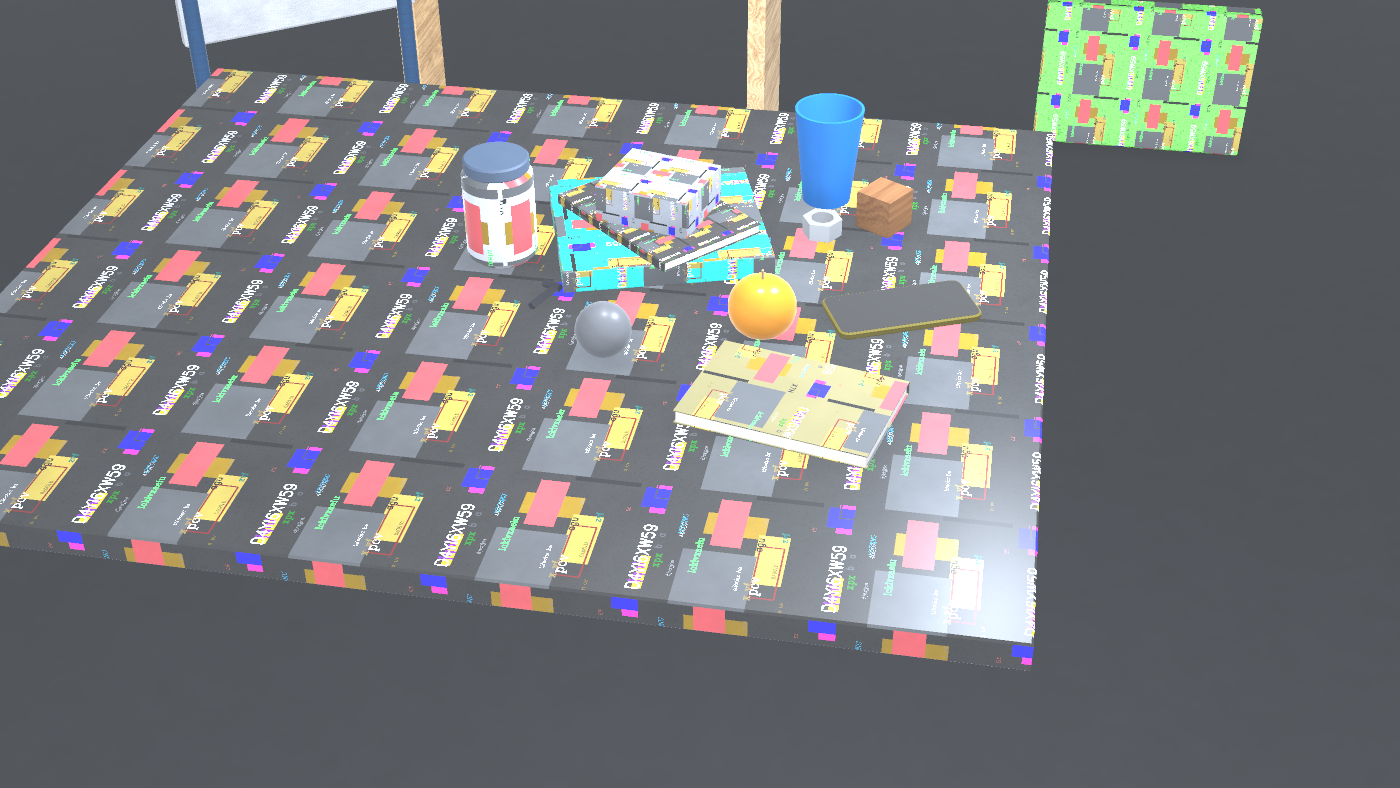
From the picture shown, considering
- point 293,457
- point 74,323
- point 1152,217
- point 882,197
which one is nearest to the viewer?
point 293,457

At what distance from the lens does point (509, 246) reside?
1.881m

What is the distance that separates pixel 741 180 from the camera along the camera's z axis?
201.1 cm

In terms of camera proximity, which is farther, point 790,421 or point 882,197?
point 882,197

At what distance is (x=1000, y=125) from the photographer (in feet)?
13.985

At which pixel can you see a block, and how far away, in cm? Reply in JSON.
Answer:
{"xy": [884, 207], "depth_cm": 193.3}

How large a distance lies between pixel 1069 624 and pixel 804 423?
1.307 metres

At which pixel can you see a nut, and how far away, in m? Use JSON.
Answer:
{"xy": [822, 225], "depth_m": 1.934}

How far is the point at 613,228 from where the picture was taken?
1898mm

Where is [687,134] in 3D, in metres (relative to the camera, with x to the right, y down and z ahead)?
(-0.015, -0.319, 2.163)

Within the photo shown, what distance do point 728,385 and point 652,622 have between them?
302 mm

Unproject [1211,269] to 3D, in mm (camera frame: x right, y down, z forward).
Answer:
(1078, -262, 3703)

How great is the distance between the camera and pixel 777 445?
5.356 feet

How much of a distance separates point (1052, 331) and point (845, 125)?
167.0cm

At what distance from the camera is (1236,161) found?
13.465 ft

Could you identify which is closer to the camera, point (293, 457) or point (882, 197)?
point (293, 457)

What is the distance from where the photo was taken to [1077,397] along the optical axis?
10.889 ft

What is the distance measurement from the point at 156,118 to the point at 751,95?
1.658m

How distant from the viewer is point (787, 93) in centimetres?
441.4
